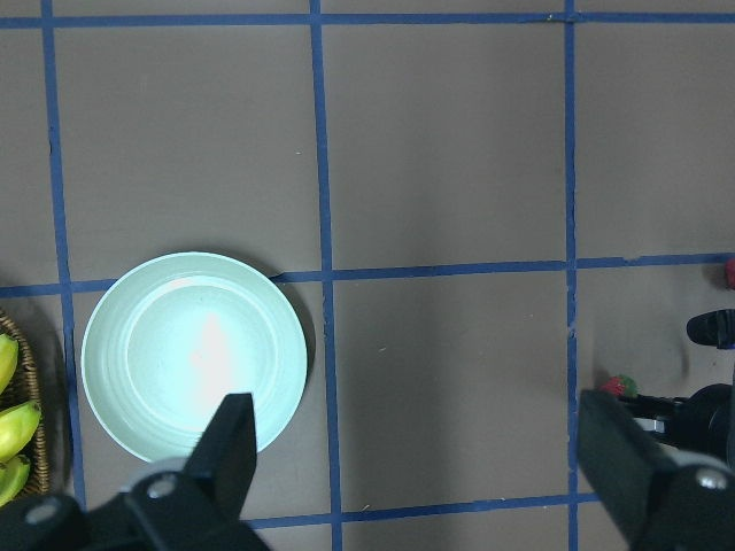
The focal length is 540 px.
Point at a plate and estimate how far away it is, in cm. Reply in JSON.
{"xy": [192, 327], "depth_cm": 49.6}
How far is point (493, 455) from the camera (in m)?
0.531
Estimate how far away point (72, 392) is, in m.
0.495
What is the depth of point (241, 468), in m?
0.130
